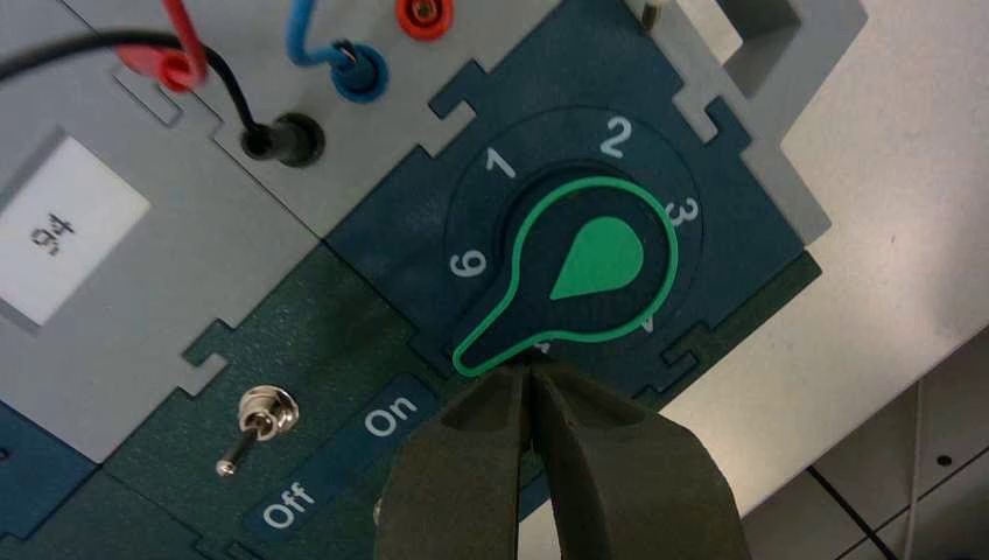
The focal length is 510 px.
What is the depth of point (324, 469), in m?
0.160
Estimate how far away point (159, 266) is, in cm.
13.8
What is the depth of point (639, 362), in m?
0.158
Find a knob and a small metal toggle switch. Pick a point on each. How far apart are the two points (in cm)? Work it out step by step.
Knob: at (595, 263), depth ~ 12.6 cm
Small metal toggle switch: at (260, 424), depth ~ 14.6 cm
Offset across the image ~ 10.3 cm
Depth offset = 14.6 - 12.6 = 2.0 cm
Total distance = sqrt(offset across the image**2 + depth offset**2) = sqrt(10.3**2 + 2.0**2) = 10.5 cm
